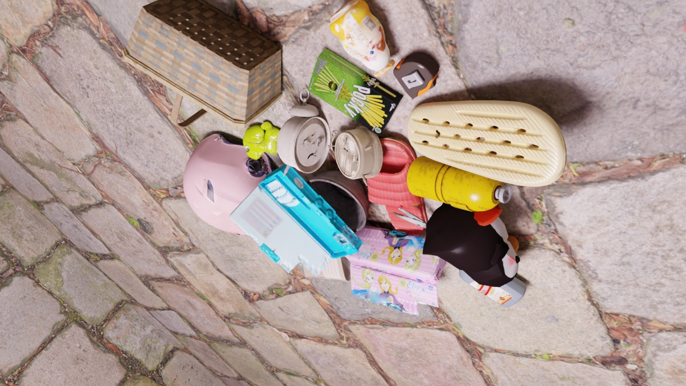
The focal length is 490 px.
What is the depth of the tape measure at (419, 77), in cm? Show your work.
Opposite edges: (400, 84), (436, 60)
Real size ≈ 6.4 cm
Apparent size = √((436 - 400)² + (84 - 60)²) = 43 px
Distance = focal length · real size / apparent size = 490 · 6.4 / 43 = 72.9 cm
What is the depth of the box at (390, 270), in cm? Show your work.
Opposite edges: (346, 257), (438, 278)
Real size ≈ 18.9 cm
Apparent size = √((438 - 346)² + (278 - 257)²) = 94 px
Distance = focal length · real size / apparent size = 490 · 18.9 / 94 = 98.5 cm
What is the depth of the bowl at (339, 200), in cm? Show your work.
Opposite edges: (317, 174), (365, 225)
Real size ≈ 14.0 cm
Apparent size = √((365 - 317)² + (225 - 174)²) = 70 px
Distance = focal length · real size / apparent size = 490 · 14.0 / 70 = 98.0 cm
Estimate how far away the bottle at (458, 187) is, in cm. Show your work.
Opposite edges: (408, 168), (507, 202)
Real size ≈ 16.7 cm
Apparent size = √((507 - 408)² + (202 - 168)²) = 105 px
Distance = focal length · real size / apparent size = 490 · 16.7 / 105 = 77.9 cm
